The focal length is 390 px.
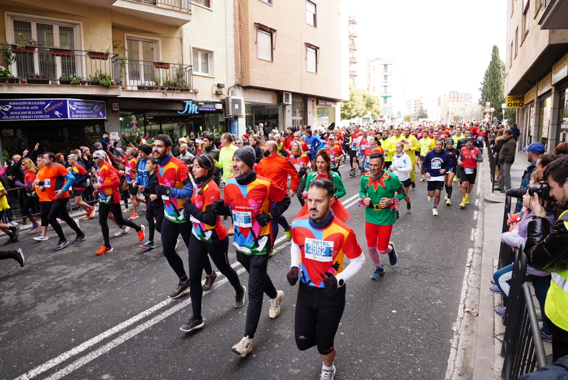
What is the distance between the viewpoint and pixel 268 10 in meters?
24.0

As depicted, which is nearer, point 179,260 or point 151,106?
point 179,260

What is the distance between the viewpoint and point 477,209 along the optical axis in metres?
10.6

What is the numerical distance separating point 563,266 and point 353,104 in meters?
52.2

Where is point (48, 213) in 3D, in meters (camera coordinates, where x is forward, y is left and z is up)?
(8.31, 5.01, -0.50)

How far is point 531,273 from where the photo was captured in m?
3.50

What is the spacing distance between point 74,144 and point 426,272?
1467 centimetres

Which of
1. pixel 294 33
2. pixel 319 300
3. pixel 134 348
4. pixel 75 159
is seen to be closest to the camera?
pixel 319 300

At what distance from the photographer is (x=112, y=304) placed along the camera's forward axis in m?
5.39

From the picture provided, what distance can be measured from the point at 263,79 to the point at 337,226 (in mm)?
21643

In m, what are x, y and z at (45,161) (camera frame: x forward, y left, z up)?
(8.20, 5.00, 0.59)

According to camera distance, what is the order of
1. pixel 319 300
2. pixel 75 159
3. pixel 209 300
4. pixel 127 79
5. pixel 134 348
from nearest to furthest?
pixel 319 300, pixel 134 348, pixel 209 300, pixel 75 159, pixel 127 79

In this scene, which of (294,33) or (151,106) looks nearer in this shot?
(151,106)

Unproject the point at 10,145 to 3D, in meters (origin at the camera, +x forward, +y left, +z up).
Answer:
(14.07, 9.82, 1.60)

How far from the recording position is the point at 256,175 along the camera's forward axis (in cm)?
441

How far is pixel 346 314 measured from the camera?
4855 millimetres

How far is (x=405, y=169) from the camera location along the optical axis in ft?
30.8

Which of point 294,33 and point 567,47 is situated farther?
point 294,33

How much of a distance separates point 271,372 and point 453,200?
377 inches

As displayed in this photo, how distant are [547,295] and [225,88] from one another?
2098 cm

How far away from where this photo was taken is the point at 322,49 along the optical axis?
3075cm

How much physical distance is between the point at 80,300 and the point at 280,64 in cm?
2227

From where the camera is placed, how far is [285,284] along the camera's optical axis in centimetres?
579
